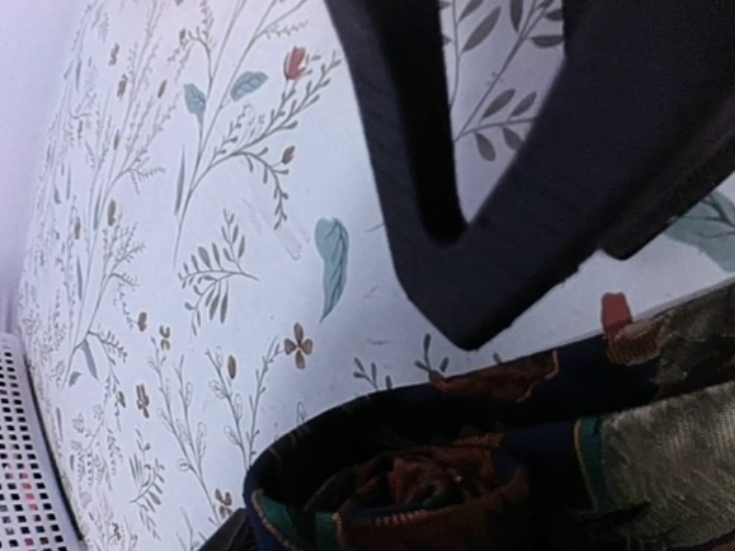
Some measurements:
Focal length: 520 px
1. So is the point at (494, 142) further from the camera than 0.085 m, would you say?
Yes
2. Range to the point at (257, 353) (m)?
The point at (257, 353) is at a depth of 0.16 m.
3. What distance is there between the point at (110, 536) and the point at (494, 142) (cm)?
The point at (110, 536) and the point at (494, 142) sit about 34 cm from each other.
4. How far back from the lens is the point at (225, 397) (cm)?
Looking through the camera, the point at (225, 397) is about 18 cm away.
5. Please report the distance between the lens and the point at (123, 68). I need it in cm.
From where the picture was taken, the point at (123, 68) is about 27 cm away.
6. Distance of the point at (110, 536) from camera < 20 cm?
No
